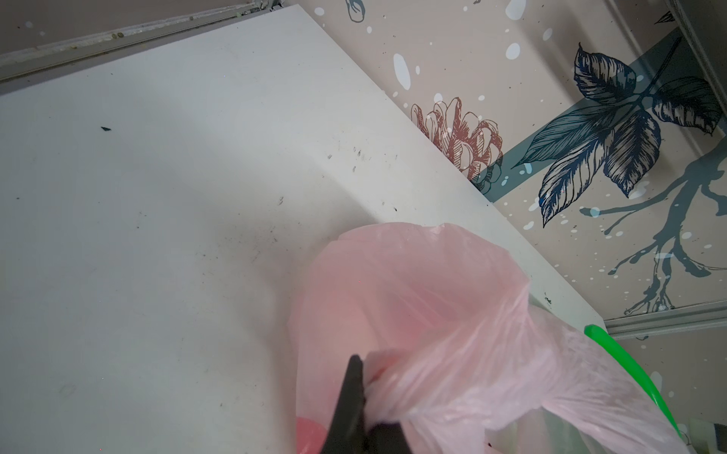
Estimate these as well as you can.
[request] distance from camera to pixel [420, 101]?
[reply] Around 55.0 cm.
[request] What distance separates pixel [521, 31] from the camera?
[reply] Around 43.7 cm.
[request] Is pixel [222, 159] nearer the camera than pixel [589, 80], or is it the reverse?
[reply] Pixel [222, 159].
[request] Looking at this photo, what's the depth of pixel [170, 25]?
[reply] Around 35.0 cm.
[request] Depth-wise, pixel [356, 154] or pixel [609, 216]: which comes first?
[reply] Pixel [356, 154].
